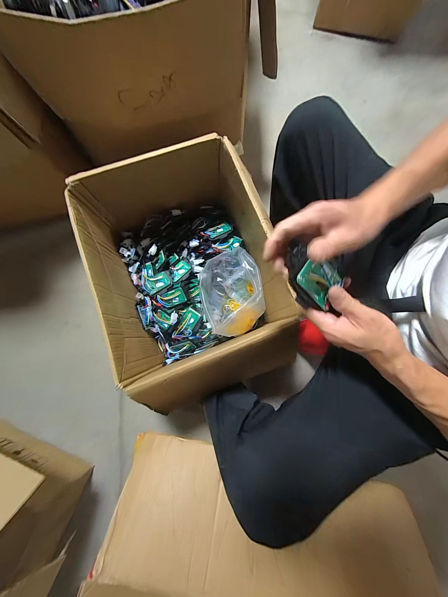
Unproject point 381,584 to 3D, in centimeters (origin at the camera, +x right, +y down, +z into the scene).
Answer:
(27.5, 49.8, 35.8)

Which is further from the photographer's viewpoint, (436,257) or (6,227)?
(6,227)

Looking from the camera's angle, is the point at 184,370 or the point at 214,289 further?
the point at 214,289

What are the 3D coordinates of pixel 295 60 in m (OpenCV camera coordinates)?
(0.364, -1.208, 1.041)

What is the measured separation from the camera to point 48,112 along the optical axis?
0.574 meters

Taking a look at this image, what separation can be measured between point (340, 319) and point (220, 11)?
0.695 m

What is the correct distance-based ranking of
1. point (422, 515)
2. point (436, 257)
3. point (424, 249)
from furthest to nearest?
point (422, 515)
point (424, 249)
point (436, 257)

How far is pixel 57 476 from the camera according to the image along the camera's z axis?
626mm

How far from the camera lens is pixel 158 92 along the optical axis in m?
0.555

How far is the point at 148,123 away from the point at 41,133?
293 mm

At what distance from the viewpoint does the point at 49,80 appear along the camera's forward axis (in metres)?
0.503

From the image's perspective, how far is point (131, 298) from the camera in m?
0.655

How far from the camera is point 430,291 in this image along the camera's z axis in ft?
0.941

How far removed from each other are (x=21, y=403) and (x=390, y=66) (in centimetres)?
222.9

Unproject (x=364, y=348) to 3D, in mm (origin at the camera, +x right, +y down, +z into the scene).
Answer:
(181, 64, 264)

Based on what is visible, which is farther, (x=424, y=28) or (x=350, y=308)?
(x=424, y=28)

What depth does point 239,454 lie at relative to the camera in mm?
308

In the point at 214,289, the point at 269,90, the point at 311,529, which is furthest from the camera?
the point at 269,90

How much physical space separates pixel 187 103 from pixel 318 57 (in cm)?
96.7

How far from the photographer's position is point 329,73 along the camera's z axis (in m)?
1.039

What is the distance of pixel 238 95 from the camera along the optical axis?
0.633 meters

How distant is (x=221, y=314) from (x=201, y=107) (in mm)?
646

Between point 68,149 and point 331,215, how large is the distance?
2.659 feet
